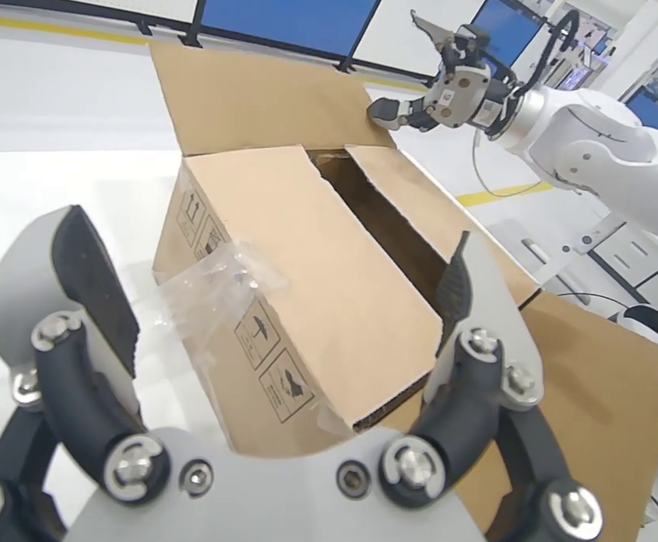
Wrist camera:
* **farther of point (594,68) and the box near (314,290):** point (594,68)
* **camera range to point (49,315):** 7 centimeters
* **Euclidean the box near (314,290)–point (49,315):** 19 centimeters
* **point (533,47) z distance from camera:** 470 centimeters
